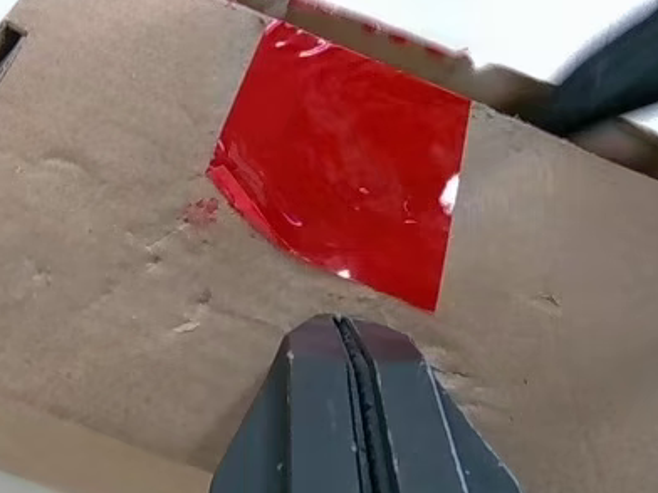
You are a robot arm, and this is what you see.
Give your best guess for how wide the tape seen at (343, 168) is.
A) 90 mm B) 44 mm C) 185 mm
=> B) 44 mm
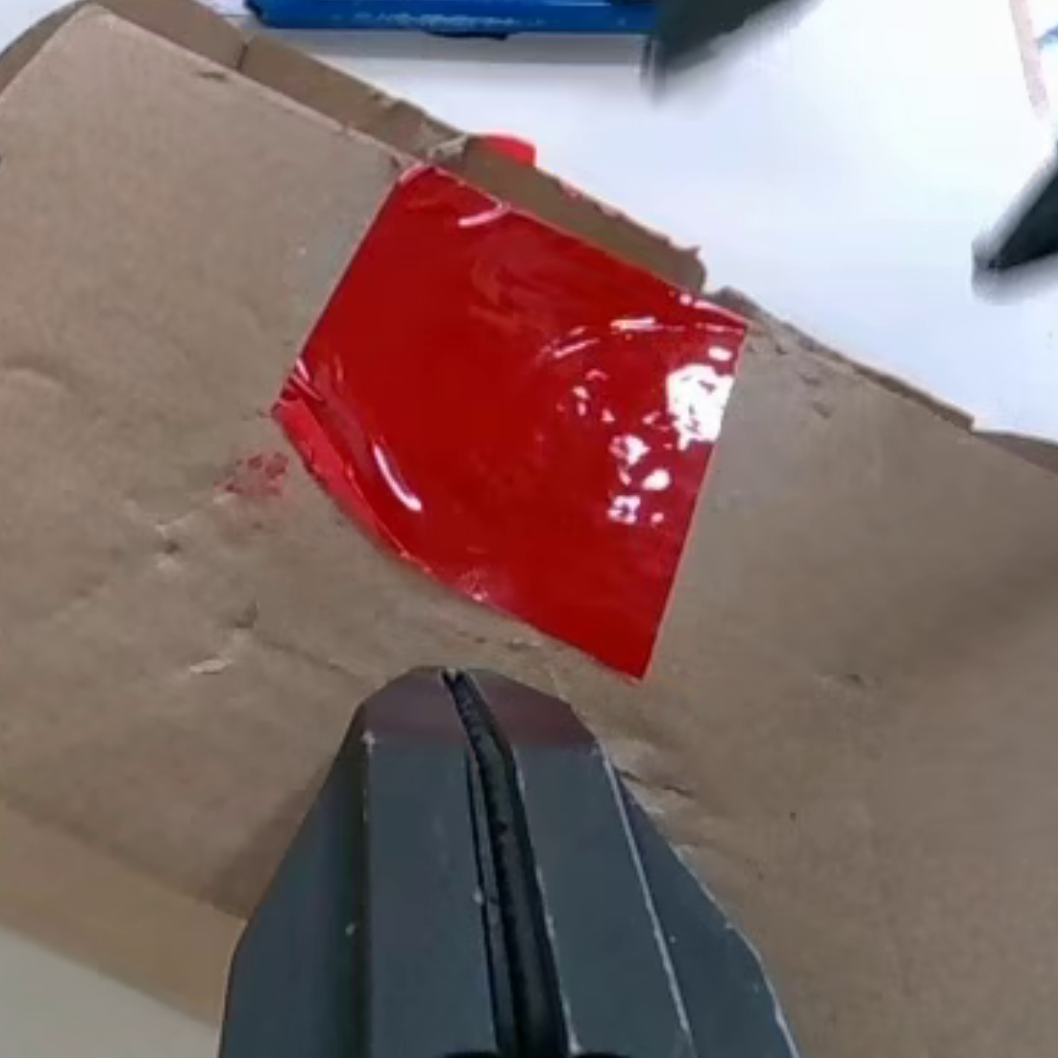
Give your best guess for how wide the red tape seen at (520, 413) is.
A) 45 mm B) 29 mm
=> A) 45 mm
